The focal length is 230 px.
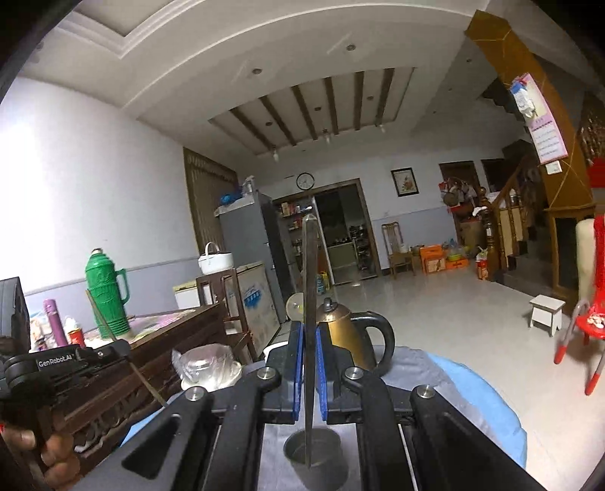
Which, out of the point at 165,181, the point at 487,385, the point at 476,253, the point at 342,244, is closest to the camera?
the point at 487,385

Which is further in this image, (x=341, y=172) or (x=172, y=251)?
(x=341, y=172)

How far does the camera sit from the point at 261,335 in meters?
2.246

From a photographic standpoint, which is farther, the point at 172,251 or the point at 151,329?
the point at 172,251

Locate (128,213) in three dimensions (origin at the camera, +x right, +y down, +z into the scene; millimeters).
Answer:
(-1475, -446, 1487)

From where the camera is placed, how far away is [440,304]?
225.0 cm

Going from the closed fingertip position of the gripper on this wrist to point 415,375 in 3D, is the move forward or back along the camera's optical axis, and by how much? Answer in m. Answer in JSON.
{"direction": "forward", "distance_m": 0.341}

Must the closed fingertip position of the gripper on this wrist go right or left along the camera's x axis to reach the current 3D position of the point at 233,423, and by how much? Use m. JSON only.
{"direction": "left", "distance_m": 0.024}

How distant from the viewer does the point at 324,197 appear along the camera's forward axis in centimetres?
470.3

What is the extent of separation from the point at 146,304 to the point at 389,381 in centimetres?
184.6

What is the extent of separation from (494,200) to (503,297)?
1195mm

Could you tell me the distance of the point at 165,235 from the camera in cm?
193.8

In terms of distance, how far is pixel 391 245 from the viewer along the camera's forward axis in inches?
168.20

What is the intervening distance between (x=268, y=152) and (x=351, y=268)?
2899 mm

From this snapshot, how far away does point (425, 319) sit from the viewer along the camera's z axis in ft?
6.718

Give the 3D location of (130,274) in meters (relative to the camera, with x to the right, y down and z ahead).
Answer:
(-1.377, 0.058, 1.454)

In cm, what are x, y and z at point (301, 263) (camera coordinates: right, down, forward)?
(-8.6, -5.4, 451.6)

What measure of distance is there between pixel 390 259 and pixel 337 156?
2277mm

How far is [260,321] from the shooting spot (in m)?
2.313

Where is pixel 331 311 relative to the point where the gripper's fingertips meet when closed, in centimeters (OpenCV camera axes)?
(5.4, 6.0, 36.9)

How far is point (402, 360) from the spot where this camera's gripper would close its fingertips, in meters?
0.551

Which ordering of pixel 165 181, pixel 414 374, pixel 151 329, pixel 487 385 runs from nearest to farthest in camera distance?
1. pixel 487 385
2. pixel 414 374
3. pixel 151 329
4. pixel 165 181

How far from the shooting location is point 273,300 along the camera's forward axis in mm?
2896

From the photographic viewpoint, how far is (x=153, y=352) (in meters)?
0.582

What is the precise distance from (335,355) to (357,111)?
12.231 feet

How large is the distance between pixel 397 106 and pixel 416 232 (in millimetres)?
2422

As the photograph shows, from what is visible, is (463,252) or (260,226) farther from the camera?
(463,252)
